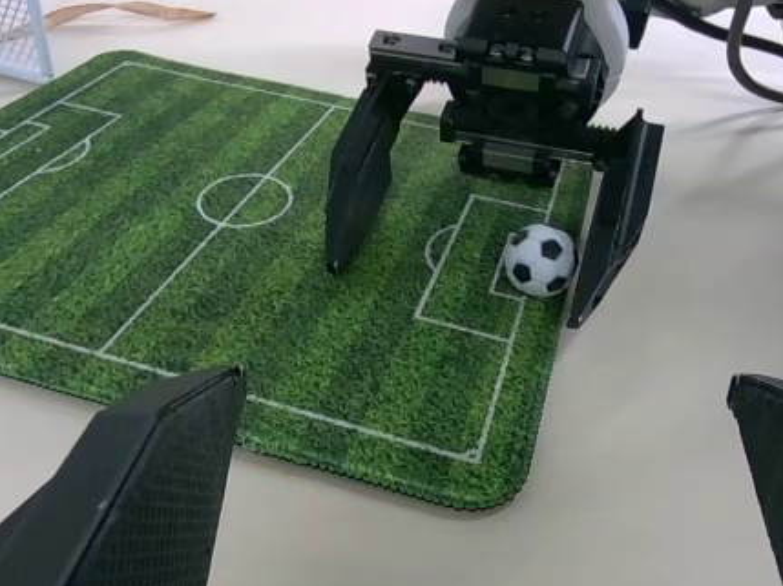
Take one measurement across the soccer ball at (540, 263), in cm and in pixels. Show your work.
Actual size ≈ 2.2 cm
Endpoints: (540, 225), (540, 296)
Size in the image = 296 - 225 = 71 px
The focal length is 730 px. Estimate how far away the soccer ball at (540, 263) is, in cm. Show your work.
Depth = focal length · actual size / size in the image = 730 · 2.2 / 71 = 22.6 cm
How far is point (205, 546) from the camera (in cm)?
8.7
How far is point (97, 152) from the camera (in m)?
0.266
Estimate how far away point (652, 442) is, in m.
0.186
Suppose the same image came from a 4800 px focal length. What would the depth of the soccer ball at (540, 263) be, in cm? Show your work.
Depth = focal length · actual size / size in the image = 4800 · 2.2 / 71 = 148.7 cm
